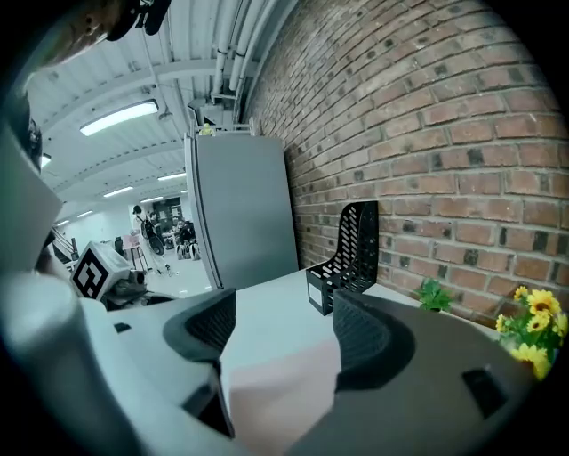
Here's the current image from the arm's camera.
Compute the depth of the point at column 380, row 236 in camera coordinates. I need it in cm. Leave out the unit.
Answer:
40.1
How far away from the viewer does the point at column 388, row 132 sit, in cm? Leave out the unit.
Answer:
28.9
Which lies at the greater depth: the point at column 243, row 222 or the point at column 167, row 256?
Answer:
point at column 167, row 256
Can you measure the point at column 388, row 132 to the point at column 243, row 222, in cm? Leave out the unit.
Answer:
71.2
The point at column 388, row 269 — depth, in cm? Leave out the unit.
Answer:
38.6
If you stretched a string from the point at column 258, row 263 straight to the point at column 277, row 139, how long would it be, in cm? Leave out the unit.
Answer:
74.4
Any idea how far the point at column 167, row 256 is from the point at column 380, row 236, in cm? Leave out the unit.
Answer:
547.9
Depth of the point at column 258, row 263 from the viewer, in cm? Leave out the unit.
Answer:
74.7
